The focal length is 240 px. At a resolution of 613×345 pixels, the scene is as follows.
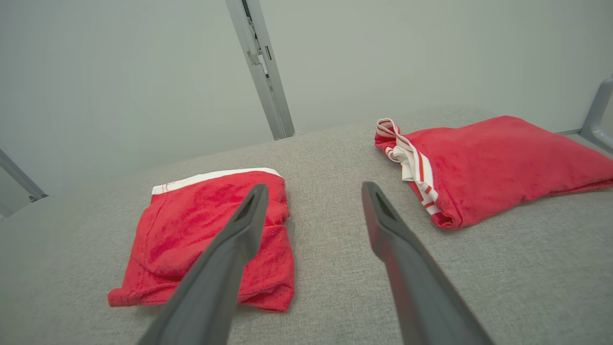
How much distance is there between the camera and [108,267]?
267mm

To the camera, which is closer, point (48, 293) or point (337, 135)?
point (48, 293)

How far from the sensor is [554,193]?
0.717 ft

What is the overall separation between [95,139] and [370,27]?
3.056 ft

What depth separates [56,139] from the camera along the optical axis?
77.2 centimetres

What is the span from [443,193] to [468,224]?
0.115 ft

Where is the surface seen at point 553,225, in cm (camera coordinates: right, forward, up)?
(21.9, 19.8, -4.7)

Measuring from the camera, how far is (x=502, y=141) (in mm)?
255

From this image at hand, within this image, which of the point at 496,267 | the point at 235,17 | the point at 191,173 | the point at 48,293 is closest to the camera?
the point at 496,267

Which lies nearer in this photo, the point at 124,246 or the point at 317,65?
the point at 124,246

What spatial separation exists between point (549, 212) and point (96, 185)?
0.721 m

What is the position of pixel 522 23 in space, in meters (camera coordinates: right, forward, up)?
(0.555, 0.571, 0.381)

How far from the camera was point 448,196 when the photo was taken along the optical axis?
0.212 meters

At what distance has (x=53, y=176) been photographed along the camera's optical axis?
0.856 meters

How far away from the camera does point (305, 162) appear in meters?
0.358

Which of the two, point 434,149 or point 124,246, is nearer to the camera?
point 434,149

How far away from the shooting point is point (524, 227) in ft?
0.666

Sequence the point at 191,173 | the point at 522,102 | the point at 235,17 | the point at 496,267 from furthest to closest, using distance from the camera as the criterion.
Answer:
the point at 522,102
the point at 235,17
the point at 191,173
the point at 496,267

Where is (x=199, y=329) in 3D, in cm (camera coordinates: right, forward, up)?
(-2.4, 5.4, -3.6)

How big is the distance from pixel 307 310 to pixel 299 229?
82 mm

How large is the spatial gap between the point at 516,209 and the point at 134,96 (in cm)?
89.8

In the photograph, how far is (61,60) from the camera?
0.634m

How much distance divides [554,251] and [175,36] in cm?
81.3
